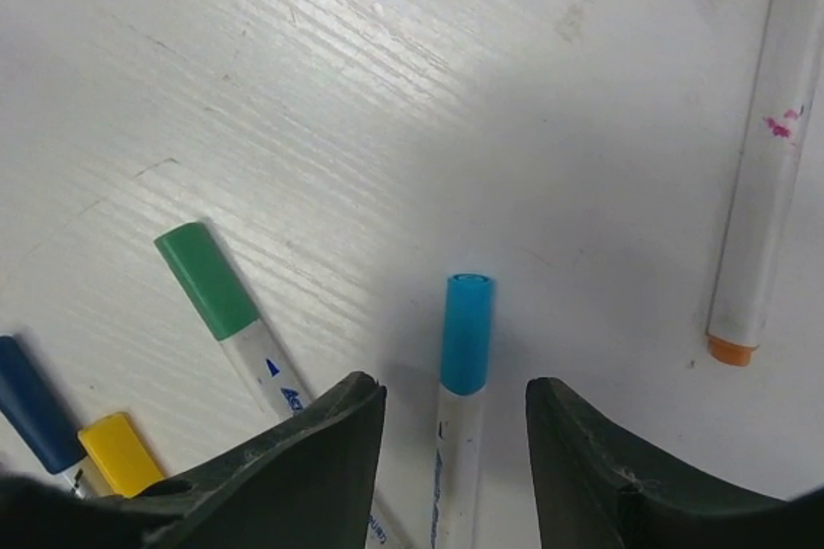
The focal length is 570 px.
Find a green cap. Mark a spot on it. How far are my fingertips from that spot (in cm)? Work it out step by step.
Where the fingertips would meet: at (452, 387), depth ≈ 14.9 cm
Green cap: at (189, 248), depth ≈ 14.7 cm
Forward = object depth − fingertip depth = 14.7 − 14.9 = -0.2 cm
Right of the fingertips ≈ -6.8 cm
Down from the fingertips ≈ -3.6 cm
Distance = √(forward² + right² + down²) = √((-0.2)² + (-6.8)² + (-3.6)²) = 7.7 cm
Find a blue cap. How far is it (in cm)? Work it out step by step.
Pixel: (470, 291)
Edge pixels: (461, 395), (472, 275)
Size in the image = √((472 − 461)² + (395 − 275)²) = 121 px
Physical size ≈ 3.3 cm
Depth = focal length × physical size / size in the image = 570 × 3.3 / 121 = 15.5 cm
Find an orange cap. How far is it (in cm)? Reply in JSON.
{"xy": [735, 356], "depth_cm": 14.8}
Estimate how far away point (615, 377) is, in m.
0.160
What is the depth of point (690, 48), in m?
0.134
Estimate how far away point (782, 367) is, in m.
0.157
